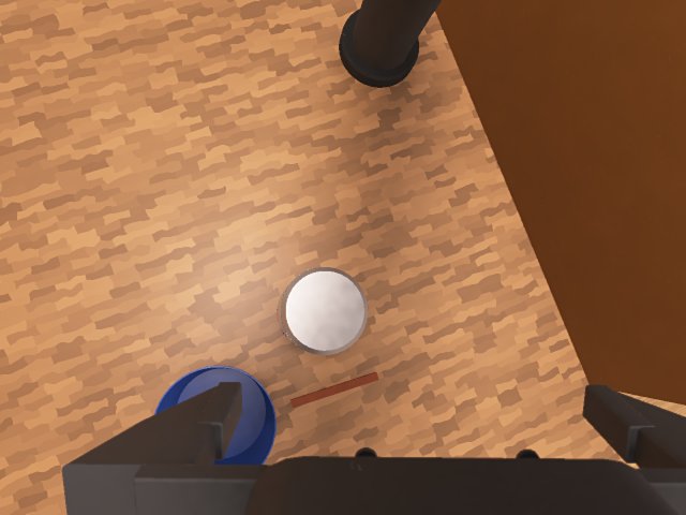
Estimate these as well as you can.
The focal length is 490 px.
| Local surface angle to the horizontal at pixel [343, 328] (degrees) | 0 deg |
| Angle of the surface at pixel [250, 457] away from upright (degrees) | 7 deg |
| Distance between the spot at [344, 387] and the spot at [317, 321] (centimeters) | 13 centimeters |
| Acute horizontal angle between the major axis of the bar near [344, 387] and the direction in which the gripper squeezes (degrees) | 17 deg |
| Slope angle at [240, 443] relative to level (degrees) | 1 deg |
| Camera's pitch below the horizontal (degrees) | 78 deg |
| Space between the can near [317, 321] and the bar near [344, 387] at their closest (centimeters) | 4 centimeters |
